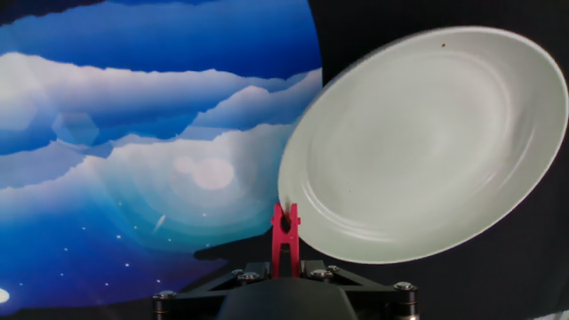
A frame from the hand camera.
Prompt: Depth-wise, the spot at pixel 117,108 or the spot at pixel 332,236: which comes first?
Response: spot at pixel 117,108

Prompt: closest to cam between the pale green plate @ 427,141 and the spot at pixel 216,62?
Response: spot at pixel 216,62

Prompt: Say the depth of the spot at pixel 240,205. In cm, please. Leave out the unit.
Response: 31.4

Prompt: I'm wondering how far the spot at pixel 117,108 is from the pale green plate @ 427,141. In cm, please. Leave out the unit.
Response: 20.1

